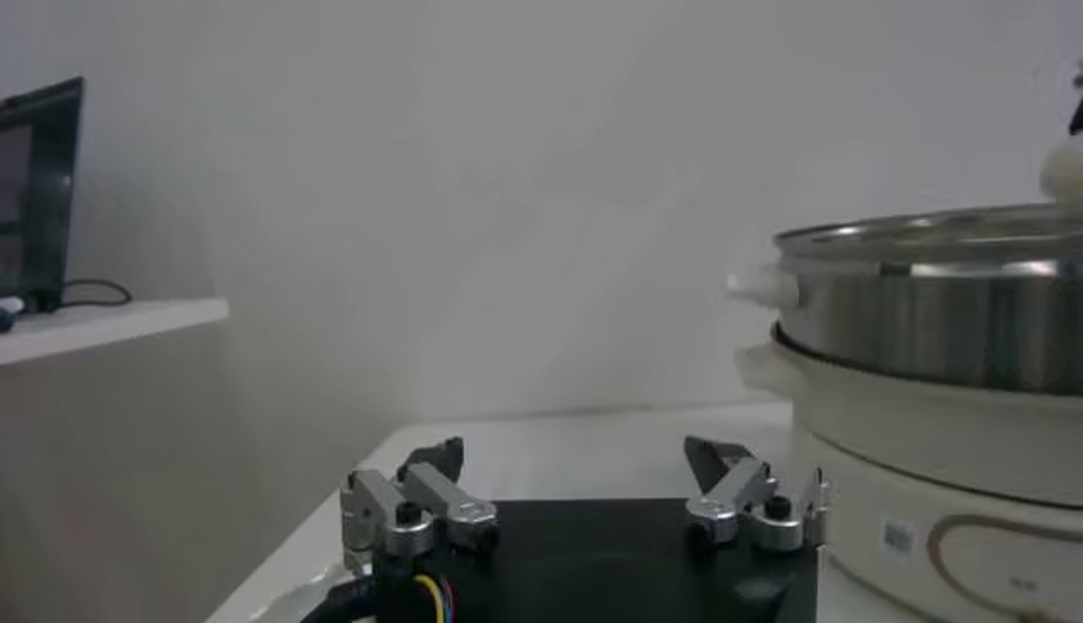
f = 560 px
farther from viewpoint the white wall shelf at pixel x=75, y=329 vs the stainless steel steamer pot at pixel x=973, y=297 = The white wall shelf.
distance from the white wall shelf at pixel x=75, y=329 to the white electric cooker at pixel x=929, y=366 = 54.1 cm.
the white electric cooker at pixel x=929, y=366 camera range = 28.0 cm.
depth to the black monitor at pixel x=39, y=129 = 63.1 cm.
